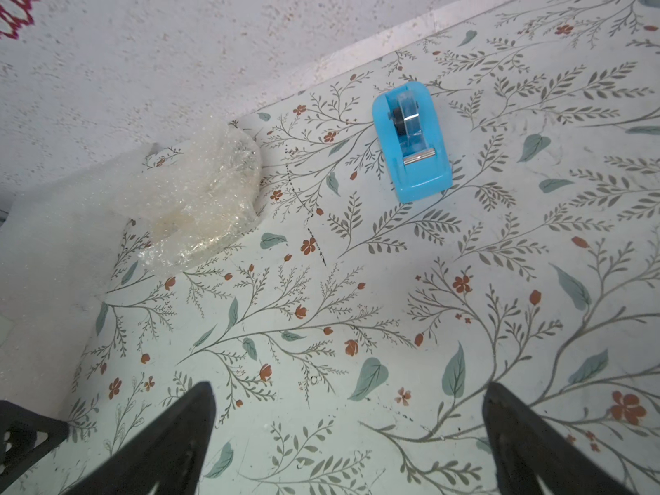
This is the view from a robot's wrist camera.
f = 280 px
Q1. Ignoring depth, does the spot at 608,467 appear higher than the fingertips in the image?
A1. No.

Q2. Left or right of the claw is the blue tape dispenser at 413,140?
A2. Hmm, right.

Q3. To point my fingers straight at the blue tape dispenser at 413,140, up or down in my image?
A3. It has to go up to point at the blue tape dispenser at 413,140.

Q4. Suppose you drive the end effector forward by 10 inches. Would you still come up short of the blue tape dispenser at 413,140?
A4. No.

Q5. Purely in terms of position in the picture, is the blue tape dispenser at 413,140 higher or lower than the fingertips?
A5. The blue tape dispenser at 413,140 is higher in the picture.

